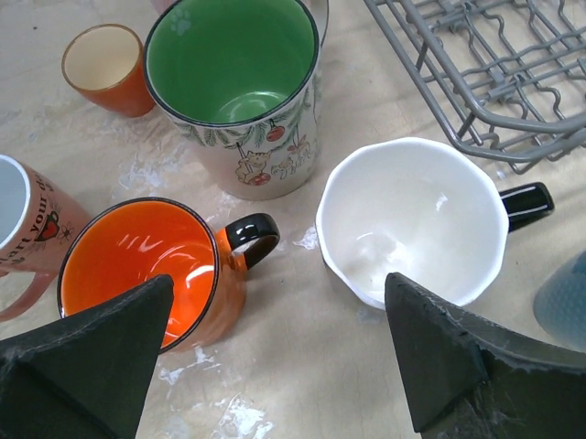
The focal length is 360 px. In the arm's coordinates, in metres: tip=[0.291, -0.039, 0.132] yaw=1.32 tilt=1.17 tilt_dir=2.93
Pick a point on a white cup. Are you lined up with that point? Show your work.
White cup: at (412, 219)
Where the gripper would land, going straight down: (302, 310)
Error right in the image ≈ 0.068 m
Error up in the image ≈ 0.040 m
Image right, in the arm's axes = (cos(yaw), sin(yaw)) = (cos(1.32), sin(1.32)) = (0.248, 0.969)
Image up, in the arm's axes = (-sin(yaw), cos(yaw)) = (-0.969, 0.248)
Move = error right × image right + error up × image up = 0.068 × (0.248, 0.969) + 0.040 × (-0.969, 0.248) = (-0.022, 0.076) m
New position = tip + move = (0.291, -0.039) + (-0.022, 0.076) = (0.269, 0.037) m
Length of the move = √((-0.022)² + 0.076²) = 0.079 m
Lined up (within 0.02 m)? 0.079 ≥ 0.02, so no
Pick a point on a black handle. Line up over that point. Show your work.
Black handle: at (261, 228)
Where the gripper would land, going straight down: (302, 310)
Error right in the image ≈ -0.016 m
Error up in the image ≈ 0.040 m
Image right, in the arm's axes = (cos(yaw), sin(yaw)) = (cos(1.32), sin(1.32)) = (0.248, 0.969)
Image up, in the arm's axes = (-sin(yaw), cos(yaw)) = (-0.969, 0.248)
Move = error right × image right + error up × image up = -0.016 × (0.248, 0.969) + 0.040 × (-0.969, 0.248) = (-0.043, -0.006) m
New position = tip + move = (0.291, -0.039) + (-0.043, -0.006) = (0.248, -0.045) m
Length of the move = √((-0.043)² + (-0.006)²) = 0.043 m
Lined up already (within 0.02 m)? 0.043 ≥ 0.02, so no
